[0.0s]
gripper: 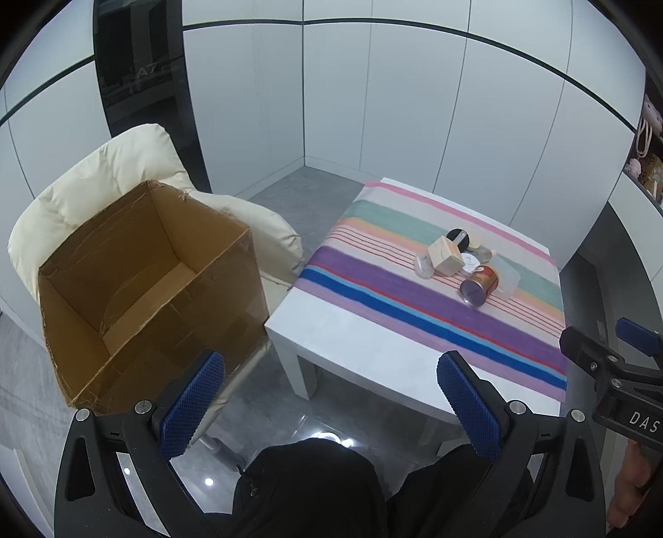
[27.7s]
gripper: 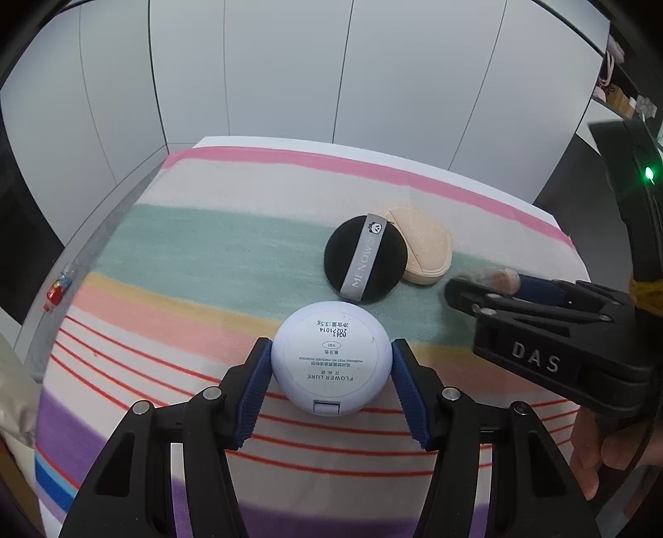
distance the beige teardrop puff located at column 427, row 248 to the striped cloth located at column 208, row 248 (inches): 6.2
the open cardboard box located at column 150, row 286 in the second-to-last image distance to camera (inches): 17.7
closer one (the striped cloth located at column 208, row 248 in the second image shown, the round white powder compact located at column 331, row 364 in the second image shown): round white powder compact
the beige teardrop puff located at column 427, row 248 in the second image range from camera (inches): 6.6
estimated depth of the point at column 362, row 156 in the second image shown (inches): 10.4
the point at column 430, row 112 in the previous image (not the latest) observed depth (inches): 37.8
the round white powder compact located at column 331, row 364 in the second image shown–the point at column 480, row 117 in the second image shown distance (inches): 38.0
